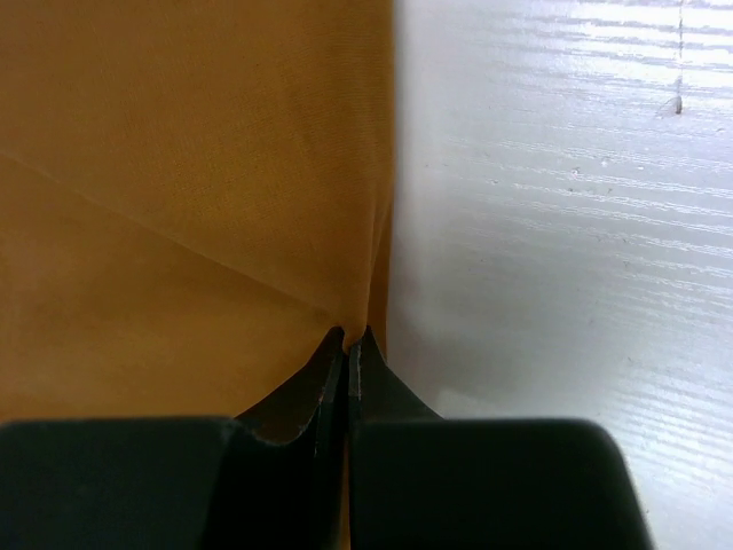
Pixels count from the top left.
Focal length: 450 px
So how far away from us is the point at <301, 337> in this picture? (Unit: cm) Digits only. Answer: 16.8
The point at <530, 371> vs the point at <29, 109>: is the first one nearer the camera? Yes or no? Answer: yes
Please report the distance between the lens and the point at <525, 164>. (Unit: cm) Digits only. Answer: 13.4
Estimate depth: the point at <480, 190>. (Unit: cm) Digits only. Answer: 14.1
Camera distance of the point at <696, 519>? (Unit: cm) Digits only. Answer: 13.5
